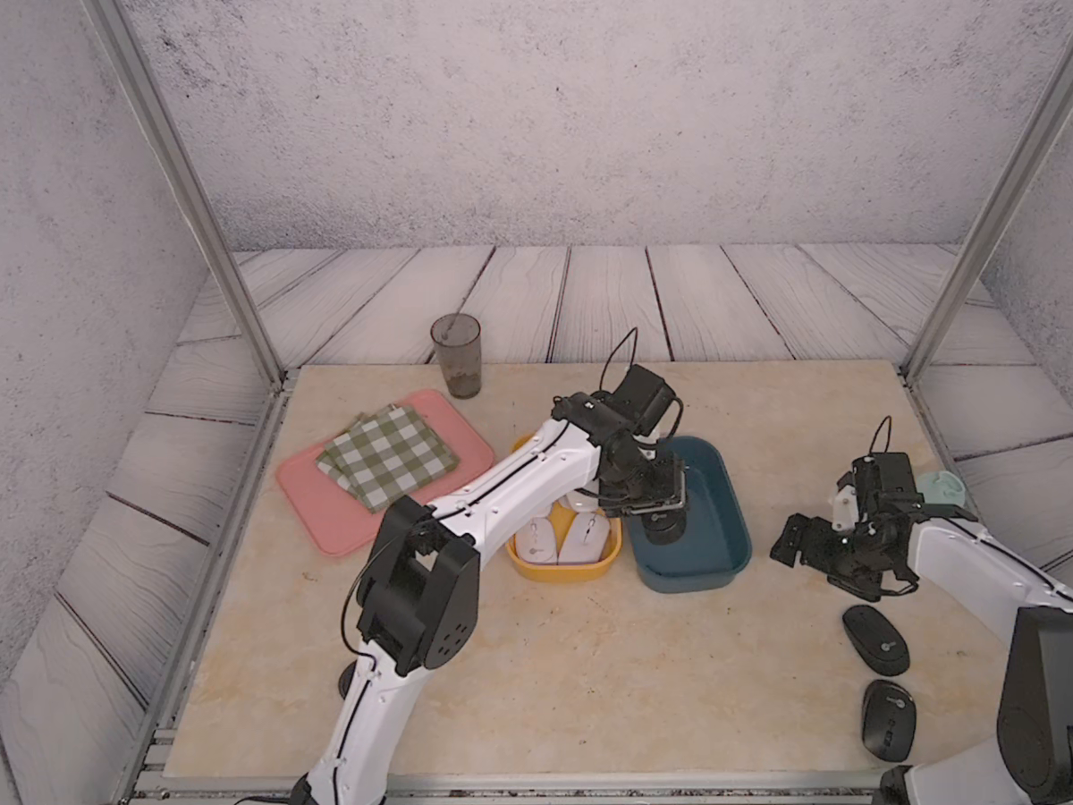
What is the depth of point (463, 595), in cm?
54.7
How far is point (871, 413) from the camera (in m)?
1.18
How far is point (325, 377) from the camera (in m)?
1.26
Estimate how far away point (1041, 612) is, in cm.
47.4
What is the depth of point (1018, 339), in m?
1.00
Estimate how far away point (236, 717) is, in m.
0.85
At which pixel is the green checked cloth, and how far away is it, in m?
(359, 461), 1.094 m
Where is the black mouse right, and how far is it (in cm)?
(888, 710), 82.4 cm
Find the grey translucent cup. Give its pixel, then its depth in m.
(458, 336), 1.180 m
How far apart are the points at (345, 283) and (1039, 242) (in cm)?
105.3
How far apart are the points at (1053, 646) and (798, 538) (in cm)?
39.9
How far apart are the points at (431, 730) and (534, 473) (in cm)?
42.7
